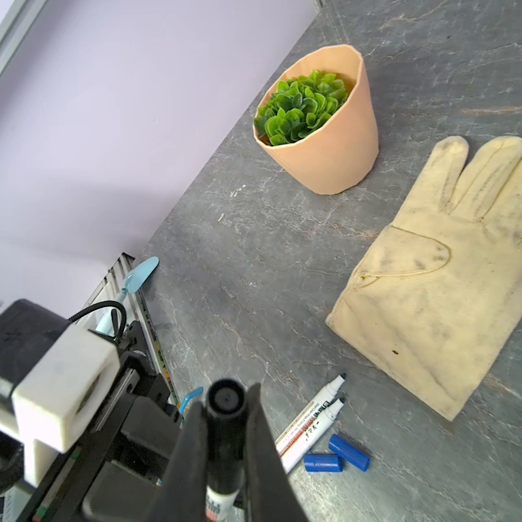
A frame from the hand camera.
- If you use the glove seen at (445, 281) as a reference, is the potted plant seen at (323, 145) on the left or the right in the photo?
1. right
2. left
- 2
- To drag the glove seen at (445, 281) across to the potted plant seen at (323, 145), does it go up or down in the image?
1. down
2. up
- 2
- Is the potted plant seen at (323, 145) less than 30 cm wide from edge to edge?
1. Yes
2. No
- 1
